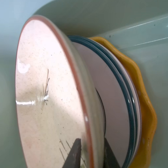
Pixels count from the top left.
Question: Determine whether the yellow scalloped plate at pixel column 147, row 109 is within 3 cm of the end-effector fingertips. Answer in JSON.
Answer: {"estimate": false}

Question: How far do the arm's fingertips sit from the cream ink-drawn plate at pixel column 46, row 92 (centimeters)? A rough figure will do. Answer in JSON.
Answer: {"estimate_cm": 9}

